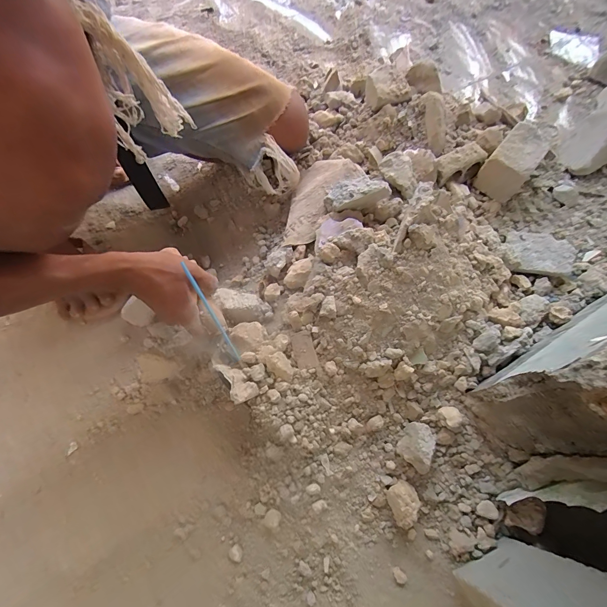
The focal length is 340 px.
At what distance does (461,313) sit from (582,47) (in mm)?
1038

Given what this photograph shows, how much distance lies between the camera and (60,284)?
336 mm

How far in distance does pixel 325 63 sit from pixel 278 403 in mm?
830

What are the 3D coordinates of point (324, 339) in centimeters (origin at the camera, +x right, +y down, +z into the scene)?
(2.6, 4.6, 42.4)

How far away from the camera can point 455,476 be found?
43.1 centimetres

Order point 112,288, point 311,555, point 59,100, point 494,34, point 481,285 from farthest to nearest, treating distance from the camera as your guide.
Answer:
point 494,34, point 481,285, point 311,555, point 112,288, point 59,100

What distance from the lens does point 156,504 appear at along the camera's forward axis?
1.408 ft

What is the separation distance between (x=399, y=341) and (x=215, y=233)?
0.381 metres

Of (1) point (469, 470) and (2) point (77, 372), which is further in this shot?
(2) point (77, 372)

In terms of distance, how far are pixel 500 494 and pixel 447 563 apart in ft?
0.352

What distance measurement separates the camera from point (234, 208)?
0.620 meters

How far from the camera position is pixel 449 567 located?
409 millimetres

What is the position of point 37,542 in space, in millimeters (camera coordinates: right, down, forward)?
(-323, 290, 408)

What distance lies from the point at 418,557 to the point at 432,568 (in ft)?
0.061

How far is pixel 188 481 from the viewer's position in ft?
1.435

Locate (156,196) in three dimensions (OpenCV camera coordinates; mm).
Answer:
(-232, -169, 533)

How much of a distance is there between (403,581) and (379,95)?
72.4cm

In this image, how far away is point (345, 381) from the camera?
0.430m

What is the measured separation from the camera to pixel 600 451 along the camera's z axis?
292mm

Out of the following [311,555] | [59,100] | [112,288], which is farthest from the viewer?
[311,555]

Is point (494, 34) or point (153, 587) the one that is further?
point (494, 34)

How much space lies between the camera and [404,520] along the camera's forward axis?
1.335ft

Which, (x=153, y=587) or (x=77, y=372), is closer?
(x=153, y=587)
